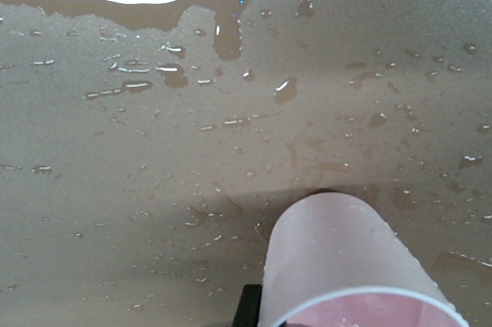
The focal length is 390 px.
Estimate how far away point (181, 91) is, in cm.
17.4
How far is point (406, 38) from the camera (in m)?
0.164
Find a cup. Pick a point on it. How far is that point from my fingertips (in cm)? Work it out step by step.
Where the fingertips would meet: at (264, 322), depth ≈ 16.4 cm
Cup: at (341, 277), depth ≈ 12.0 cm
Ahead = object depth - fingertip depth = 12.0 - 16.4 = -4.4 cm
Right of the fingertips ≈ 2.7 cm
Down from the fingertips ≈ -3.1 cm
Straight-line distance = √(ahead² + right² + down²) = √((-4.4)² + 2.7² + (-3.1)²) = 6.0 cm
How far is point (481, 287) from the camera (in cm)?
21.4
